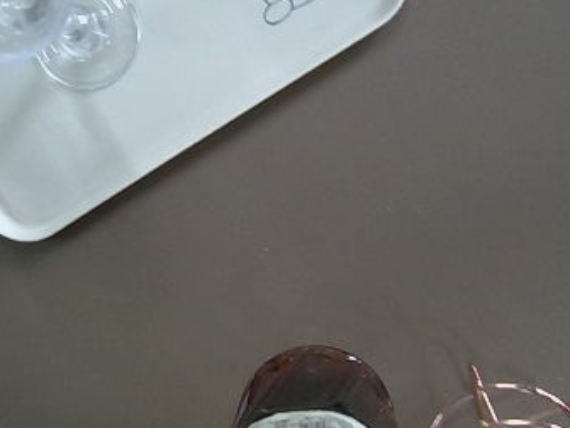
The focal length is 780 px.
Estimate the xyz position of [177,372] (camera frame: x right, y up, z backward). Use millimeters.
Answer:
(-71, -104, -507)

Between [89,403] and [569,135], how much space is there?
1.138 feet

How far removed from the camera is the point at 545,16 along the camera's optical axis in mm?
483

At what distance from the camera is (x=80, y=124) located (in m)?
0.500

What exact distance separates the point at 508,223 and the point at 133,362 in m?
0.254

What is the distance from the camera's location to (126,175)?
0.499 metres

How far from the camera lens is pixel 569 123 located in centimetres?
48.5

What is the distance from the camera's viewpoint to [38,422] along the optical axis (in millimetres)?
514

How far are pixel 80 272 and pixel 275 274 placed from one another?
0.129m

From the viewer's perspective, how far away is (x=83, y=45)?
1.625 ft

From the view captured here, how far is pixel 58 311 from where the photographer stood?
50.9 centimetres

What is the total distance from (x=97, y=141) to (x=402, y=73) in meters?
0.195

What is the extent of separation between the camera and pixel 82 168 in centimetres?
50.1

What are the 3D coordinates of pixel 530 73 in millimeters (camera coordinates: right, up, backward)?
(144, 82, -485)

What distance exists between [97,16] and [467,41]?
22.6 centimetres

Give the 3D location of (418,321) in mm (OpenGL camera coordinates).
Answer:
(83, -68, -496)

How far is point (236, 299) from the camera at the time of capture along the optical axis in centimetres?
50.2

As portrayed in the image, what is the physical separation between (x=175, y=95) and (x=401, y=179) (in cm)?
14.9
